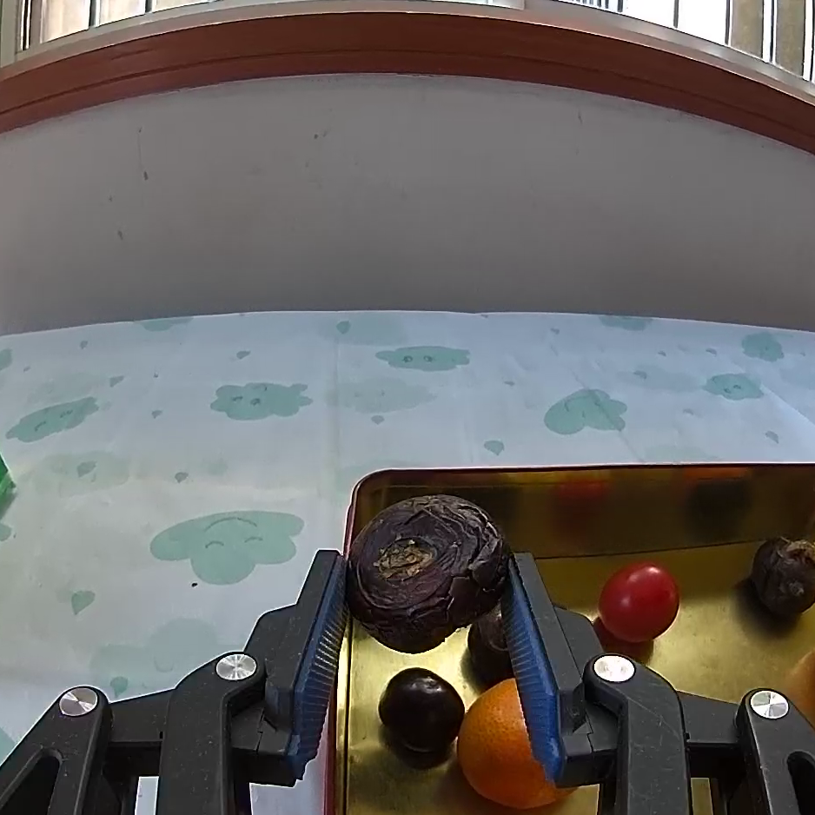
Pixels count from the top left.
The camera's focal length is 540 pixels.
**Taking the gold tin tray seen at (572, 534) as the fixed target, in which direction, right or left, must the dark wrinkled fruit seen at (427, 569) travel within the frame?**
right

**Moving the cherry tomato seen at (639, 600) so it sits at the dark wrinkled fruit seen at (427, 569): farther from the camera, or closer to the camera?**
closer

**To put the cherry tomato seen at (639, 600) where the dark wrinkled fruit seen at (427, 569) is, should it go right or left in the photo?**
left

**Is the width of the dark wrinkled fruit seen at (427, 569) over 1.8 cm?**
yes

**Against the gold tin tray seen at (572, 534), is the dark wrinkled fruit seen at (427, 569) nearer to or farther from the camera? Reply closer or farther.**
closer

